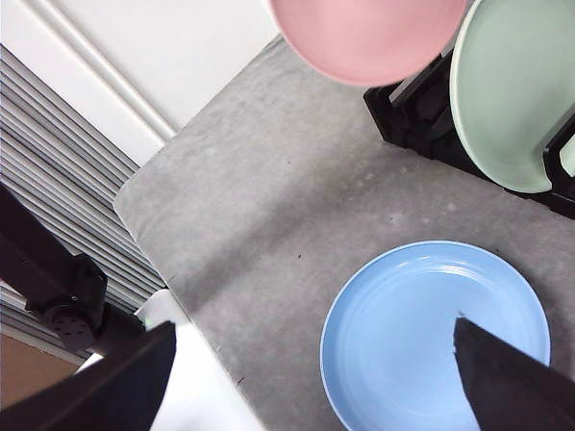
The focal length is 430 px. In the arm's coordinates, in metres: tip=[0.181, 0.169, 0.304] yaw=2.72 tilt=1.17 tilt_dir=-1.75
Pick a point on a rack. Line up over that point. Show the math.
Rack: pixel (413, 107)
Spot straight below the gripper: below the picture
Offset right in the picture ≈ 0.019 m
Offset up in the picture ≈ 0.387 m
Picture right, in the arm's axes = (cos(yaw), sin(yaw)) = (cos(2.72), sin(2.72)) = (-0.912, 0.409)
Picture up, in the arm's axes = (-sin(yaw), cos(yaw)) = (-0.409, -0.912)
Move = offset right × picture right + offset up × picture up = 0.019 × (-0.912, 0.409) + 0.387 × (-0.409, -0.912) = (-0.176, -0.345) m
Goal = tip + move = (0.181, 0.169) + (-0.176, -0.345) = (0.005, -0.176) m
Distance to move = √((-0.176)² + (-0.345)²) = 0.387 m
Lined up before the move (within 0.02 m)? 0.387 ≥ 0.02, so no
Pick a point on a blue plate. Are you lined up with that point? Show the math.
Blue plate: pixel (433, 347)
Spot straight below the gripper: below the picture
Offset right in the picture ≈ -0.024 m
Offset up in the picture ≈ 0.123 m
Picture right, in the arm's axes = (cos(yaw), sin(yaw)) = (cos(2.72), sin(2.72)) = (-0.912, 0.409)
Picture up, in the arm's axes = (-sin(yaw), cos(yaw)) = (-0.409, -0.912)
Move = offset right × picture right + offset up × picture up = -0.024 × (-0.912, 0.409) + 0.123 × (-0.409, -0.912) = (-0.028, -0.122) m
Goal = tip + move = (0.181, 0.169) + (-0.028, -0.122) = (0.153, 0.047) m
Distance to move = √((-0.028)² + (-0.122)²) = 0.125 m
Lined up (within 0.02 m)? 0.125 ≥ 0.02, so no
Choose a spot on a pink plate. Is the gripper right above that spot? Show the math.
Pink plate: pixel (370, 33)
Spot straight below the gripper: below the picture
Offset right in the picture ≈ 0.013 m
Offset up in the picture ≈ 0.327 m
Picture right, in the arm's axes = (cos(yaw), sin(yaw)) = (cos(2.72), sin(2.72)) = (-0.912, 0.409)
Picture up, in the arm's axes = (-sin(yaw), cos(yaw)) = (-0.409, -0.912)
Move = offset right × picture right + offset up × picture up = 0.013 × (-0.912, 0.409) + 0.327 × (-0.409, -0.912) = (-0.146, -0.293) m
Goal = tip + move = (0.181, 0.169) + (-0.146, -0.293) = (0.035, -0.124) m
Distance to move = √((-0.146)² + (-0.293)²) = 0.327 m
Lined up (within 0.02 m)? 0.327 ≥ 0.02, so no
